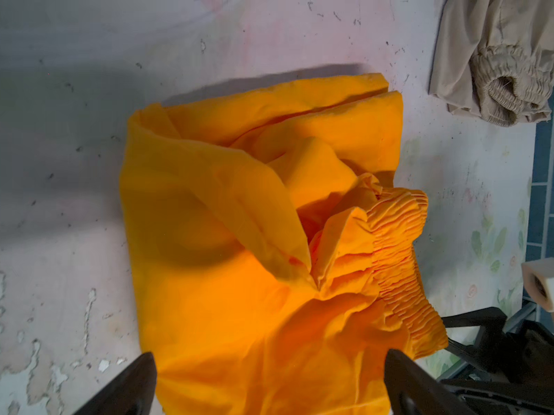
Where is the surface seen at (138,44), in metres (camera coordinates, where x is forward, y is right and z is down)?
(0.156, -0.090, -0.099)

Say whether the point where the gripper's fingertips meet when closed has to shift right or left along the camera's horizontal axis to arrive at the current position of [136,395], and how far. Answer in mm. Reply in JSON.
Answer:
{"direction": "left", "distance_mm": 43}

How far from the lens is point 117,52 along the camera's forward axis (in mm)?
151

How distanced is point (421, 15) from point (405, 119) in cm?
10.9

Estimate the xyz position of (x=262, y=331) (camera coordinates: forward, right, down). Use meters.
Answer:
(0.173, -0.011, 0.089)

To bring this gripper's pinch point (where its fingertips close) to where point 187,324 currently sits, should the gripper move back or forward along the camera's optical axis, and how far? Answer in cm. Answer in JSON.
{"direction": "forward", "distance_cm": 4.9}

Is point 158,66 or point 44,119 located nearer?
point 44,119

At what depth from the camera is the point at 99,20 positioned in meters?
0.146

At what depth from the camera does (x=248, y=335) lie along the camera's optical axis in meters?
0.165

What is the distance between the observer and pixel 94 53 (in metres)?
0.145

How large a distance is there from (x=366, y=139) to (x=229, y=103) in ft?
0.409

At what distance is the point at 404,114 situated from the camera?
11.47 inches

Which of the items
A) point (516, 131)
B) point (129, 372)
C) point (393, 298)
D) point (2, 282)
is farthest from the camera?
point (516, 131)

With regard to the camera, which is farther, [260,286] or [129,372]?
[260,286]

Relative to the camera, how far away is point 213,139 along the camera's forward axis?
17.1 cm

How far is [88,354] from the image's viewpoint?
0.150 meters

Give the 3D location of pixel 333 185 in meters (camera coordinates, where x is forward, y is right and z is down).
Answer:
(0.177, 0.042, -0.014)

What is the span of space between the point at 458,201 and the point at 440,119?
0.407ft

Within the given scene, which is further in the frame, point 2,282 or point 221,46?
point 221,46

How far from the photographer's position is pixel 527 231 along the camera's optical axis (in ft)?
1.742

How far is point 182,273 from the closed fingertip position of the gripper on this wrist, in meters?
0.070

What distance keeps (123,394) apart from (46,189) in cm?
13.2

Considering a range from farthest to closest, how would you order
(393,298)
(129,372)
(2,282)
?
(393,298), (2,282), (129,372)

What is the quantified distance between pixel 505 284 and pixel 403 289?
0.436 m

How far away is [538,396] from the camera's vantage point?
0.167 meters

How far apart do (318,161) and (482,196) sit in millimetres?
392

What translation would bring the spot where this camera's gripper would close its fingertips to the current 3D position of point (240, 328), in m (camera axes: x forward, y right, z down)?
(0.066, -0.022, 0.022)
